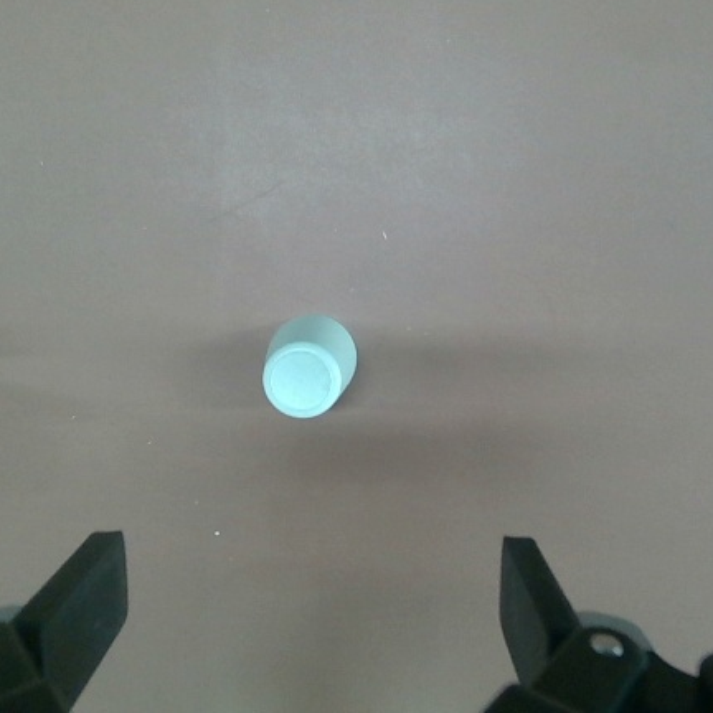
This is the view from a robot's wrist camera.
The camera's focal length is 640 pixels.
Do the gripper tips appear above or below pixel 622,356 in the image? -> below
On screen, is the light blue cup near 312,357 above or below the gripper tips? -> above
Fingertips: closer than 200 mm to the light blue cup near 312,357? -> no
